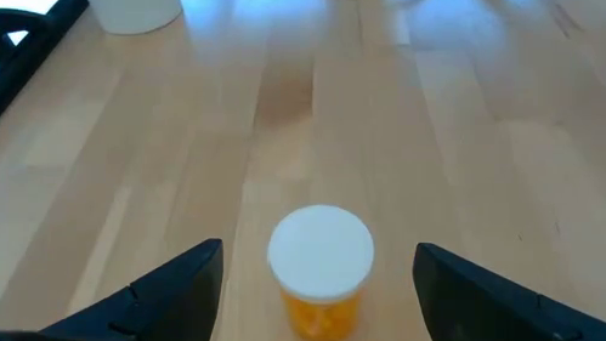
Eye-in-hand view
- more distant: the point at (465, 16) or the point at (562, 138): point at (465, 16)
- real distance the point at (37, 175) to the point at (23, 268) (centimetres): 8.8
- deeper object, the point at (37, 175) vs the point at (23, 268): point at (37, 175)
- the point at (318, 109) distance to camera (centimetres): 33.4
- the point at (326, 219) depth value (centimetres): 17.8
- estimated depth of the point at (449, 198) (centimetres): 26.5
